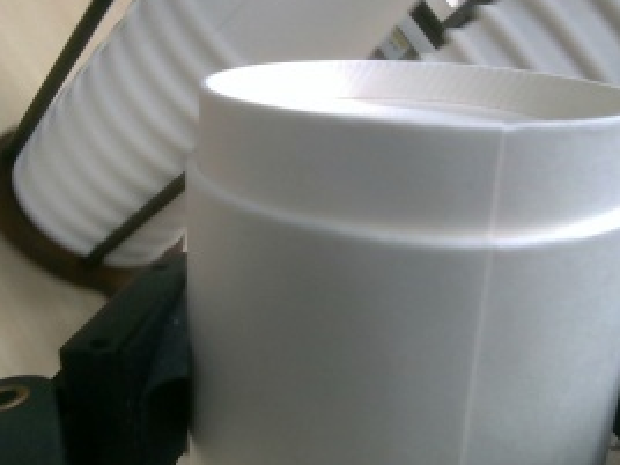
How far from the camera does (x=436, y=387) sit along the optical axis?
2.03 inches

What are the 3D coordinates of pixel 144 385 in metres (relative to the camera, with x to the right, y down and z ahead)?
(-0.022, 0.020, 0.068)

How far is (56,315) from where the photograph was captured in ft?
0.782

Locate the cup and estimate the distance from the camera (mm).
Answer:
[408, 315], 50 mm

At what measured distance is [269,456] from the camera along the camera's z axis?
5.8 centimetres

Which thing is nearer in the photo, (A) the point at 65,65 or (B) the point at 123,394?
(B) the point at 123,394

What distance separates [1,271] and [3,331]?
31 millimetres

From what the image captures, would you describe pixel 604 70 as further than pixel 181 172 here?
No

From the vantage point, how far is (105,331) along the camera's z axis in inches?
2.70

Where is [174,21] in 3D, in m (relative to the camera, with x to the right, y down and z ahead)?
(-0.050, -0.078, 0.191)

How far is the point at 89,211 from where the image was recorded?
9.31 inches

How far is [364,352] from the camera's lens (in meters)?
0.051

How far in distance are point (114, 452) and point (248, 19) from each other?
15.9 cm

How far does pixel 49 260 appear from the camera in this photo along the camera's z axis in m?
0.244

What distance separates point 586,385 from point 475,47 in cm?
15.6

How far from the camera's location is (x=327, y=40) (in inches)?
7.62

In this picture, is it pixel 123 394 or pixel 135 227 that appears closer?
pixel 123 394

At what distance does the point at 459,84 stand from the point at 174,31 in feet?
0.441
